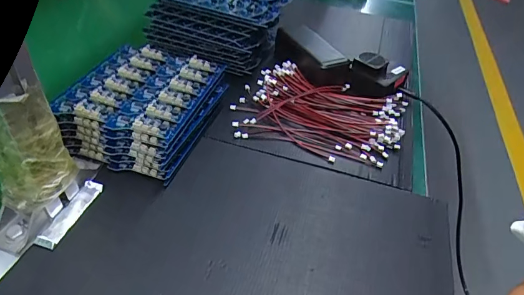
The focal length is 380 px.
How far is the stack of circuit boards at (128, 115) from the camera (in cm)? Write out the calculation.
Opposite edges: (55, 98), (192, 149)
Actual size ≈ 17.0 cm
Size in the image = √((192 − 55)² + (149 − 98)²) = 146 px
Depth = focal length × actual size / size in the image = 380 × 17.0 / 146 = 44.2 cm
